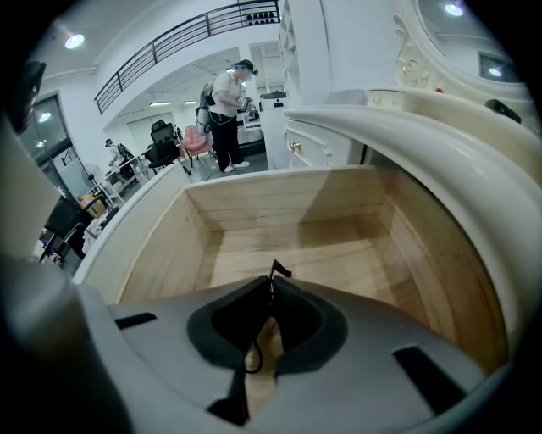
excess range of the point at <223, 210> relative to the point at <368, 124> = 0.08 m
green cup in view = no
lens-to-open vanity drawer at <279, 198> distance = 0.14 m
